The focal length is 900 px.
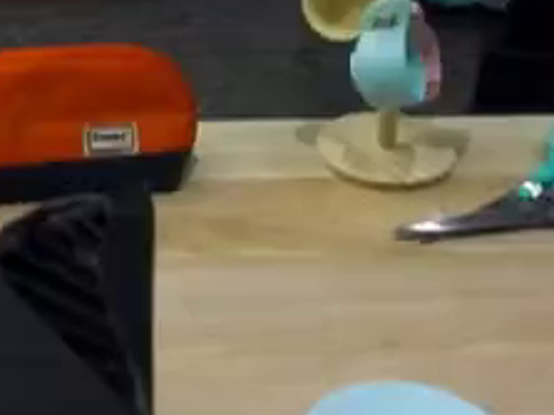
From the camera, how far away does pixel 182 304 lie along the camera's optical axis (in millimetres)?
549

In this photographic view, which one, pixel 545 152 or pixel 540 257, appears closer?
pixel 540 257

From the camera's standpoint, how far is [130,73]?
0.608 m

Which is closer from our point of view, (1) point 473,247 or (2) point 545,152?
(1) point 473,247

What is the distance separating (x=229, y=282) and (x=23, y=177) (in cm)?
16.6

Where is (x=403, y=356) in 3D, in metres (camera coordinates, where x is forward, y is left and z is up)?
(0.528, -0.069, -0.082)

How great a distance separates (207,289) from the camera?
0.564 meters

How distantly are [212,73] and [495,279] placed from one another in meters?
2.195

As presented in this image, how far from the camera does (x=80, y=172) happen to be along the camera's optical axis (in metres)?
0.622

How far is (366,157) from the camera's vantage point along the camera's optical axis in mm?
685

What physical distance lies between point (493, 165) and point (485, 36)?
236.9 centimetres

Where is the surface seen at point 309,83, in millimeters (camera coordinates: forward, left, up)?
(2697, -91, 369)

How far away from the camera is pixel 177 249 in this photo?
592 mm

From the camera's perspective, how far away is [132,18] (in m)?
3.023

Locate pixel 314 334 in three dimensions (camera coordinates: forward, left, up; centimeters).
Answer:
(53.8, -2.0, -7.3)

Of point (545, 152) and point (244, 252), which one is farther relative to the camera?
point (545, 152)

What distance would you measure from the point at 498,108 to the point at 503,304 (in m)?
1.207

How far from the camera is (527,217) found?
2.082 feet

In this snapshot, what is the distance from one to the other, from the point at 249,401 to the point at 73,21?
2.684 m

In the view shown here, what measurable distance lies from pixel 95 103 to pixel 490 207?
27.8cm

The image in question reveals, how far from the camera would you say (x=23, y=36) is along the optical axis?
9.434ft
